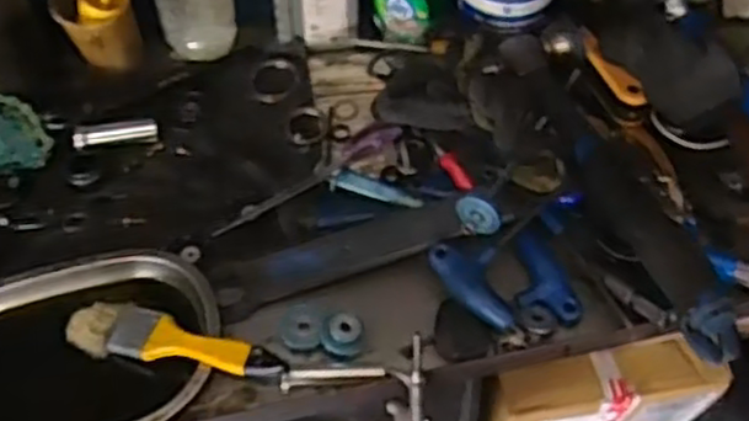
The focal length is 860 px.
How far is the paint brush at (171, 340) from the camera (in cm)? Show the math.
Edge pixels: (66, 336), (288, 366)
Physical span across the line of sight ≈ 16.6 cm
Span in the image = √((288 − 66)² + (366 − 336)²) = 224 px
Depth = focal length × physical span / span in the image = 860 × 16.6 / 224 = 63.7 cm
